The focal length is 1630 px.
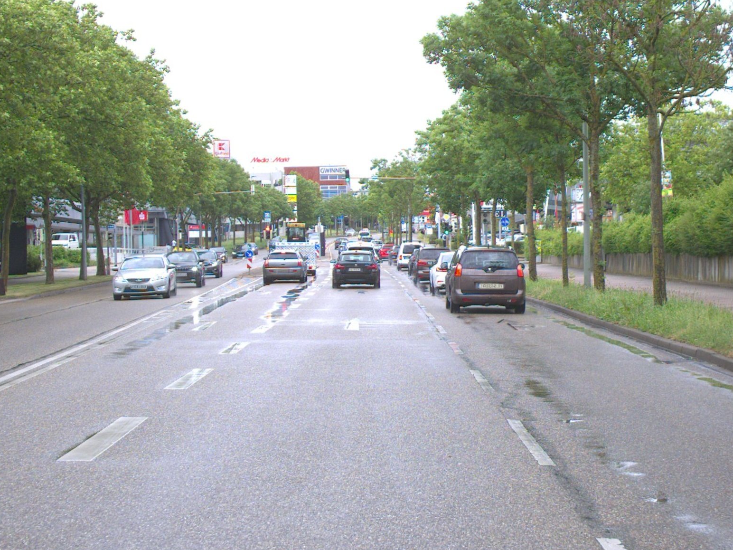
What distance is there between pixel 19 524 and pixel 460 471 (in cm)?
340

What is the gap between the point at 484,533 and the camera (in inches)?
352

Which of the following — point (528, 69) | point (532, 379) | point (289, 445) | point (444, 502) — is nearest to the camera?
point (444, 502)

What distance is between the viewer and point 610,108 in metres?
38.7

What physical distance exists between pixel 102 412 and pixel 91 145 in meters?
50.2

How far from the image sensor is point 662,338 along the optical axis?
1052 inches

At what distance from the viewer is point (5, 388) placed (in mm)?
17723

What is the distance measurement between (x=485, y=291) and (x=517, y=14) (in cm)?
646

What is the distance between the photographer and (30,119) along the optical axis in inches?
1852

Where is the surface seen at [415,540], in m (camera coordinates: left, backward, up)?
(-0.26, -8.61, -1.39)

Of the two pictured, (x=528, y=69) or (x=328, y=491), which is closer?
(x=328, y=491)

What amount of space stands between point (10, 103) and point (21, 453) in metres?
36.6

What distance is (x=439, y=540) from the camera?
856 cm

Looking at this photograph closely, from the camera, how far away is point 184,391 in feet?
57.1

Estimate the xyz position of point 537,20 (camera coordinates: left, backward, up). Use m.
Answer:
(-4.03, -38.28, 5.96)

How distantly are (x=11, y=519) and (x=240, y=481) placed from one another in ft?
6.10

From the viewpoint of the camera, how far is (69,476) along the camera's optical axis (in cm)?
1101

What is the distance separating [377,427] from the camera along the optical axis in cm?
1391

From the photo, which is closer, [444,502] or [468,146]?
[444,502]

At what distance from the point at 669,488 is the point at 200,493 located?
3090 mm

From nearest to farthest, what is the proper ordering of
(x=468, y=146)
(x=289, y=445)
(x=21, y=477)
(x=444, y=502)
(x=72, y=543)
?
1. (x=72, y=543)
2. (x=444, y=502)
3. (x=21, y=477)
4. (x=289, y=445)
5. (x=468, y=146)

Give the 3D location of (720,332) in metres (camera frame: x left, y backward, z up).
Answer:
(-5.23, -23.96, -0.85)
